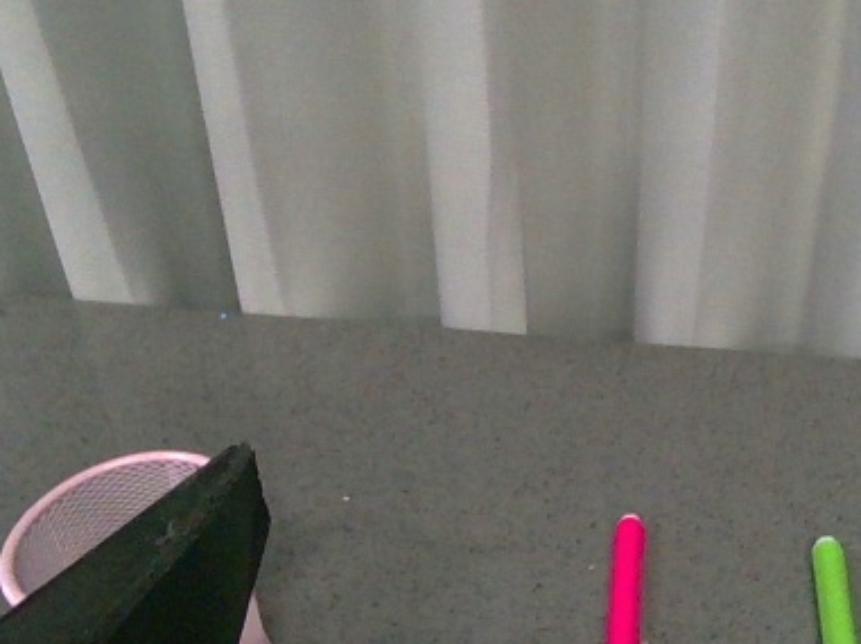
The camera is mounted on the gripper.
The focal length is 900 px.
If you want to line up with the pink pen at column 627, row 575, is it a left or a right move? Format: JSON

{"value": "right"}

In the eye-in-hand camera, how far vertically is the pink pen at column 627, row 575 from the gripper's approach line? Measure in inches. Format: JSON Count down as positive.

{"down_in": 10.9}

